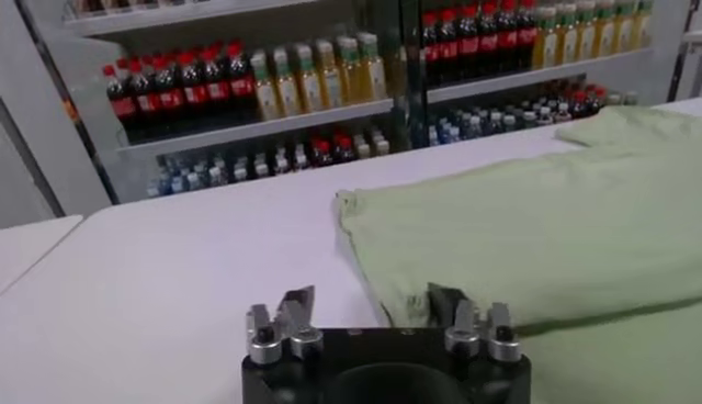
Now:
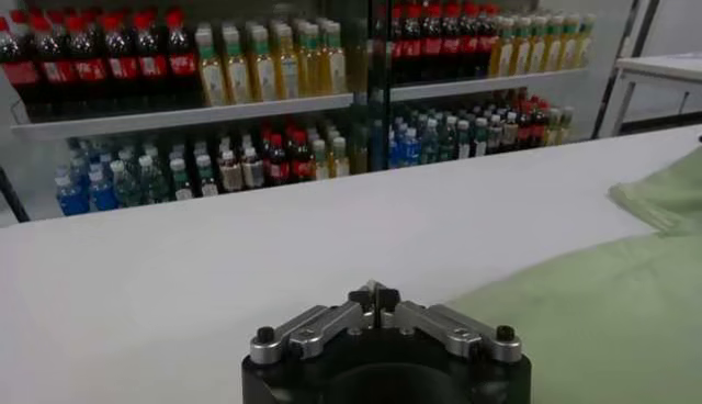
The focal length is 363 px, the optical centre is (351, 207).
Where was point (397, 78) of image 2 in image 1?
[435, 80]
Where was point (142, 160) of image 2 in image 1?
[212, 171]
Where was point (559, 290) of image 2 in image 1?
[512, 235]
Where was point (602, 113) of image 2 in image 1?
[673, 94]
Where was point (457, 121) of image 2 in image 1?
[503, 116]
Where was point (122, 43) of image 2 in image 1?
[194, 74]
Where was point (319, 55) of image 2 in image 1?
[359, 66]
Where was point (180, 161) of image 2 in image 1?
[242, 170]
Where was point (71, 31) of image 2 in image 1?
[157, 69]
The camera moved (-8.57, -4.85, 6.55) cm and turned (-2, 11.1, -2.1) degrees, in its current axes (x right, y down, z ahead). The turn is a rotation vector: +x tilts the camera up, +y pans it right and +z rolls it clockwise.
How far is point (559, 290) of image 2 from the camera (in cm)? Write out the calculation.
In image 1: (512, 235)
Lens distortion: small
Corrected for the turn = (512, 235) rotated by (2, -11.1, 2.1) degrees = (433, 225)
Shift in x = 433 - 559 = -126 px
Pixels from centre = 433 - 351 = 82 px
Depth = (focal length * move right - pixels from centre * move ahead) / shift = (363 * (-8.57) - 82 * 6.55) / (-126) = (-3110.91 - 537.1) / (-126) = -3648.01 / (-126) = 29.0 cm
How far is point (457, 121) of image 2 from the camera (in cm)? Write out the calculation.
In image 1: (503, 116)
Lens distortion: small
Corrected for the turn = (503, 116) rotated by (2, -11.1, 2.1) degrees = (430, 112)
Shift in x = 430 - 457 = -27 px
Pixels from centre = 430 - 351 = 79 px
Depth = (focal length * move right - pixels from centre * move ahead) / shift = (363 * (-8.57) - 79 * 6.55) / (-27) = (-3110.91 - 517.45) / (-27) = -3628.36 / (-27) = 134.4 cm
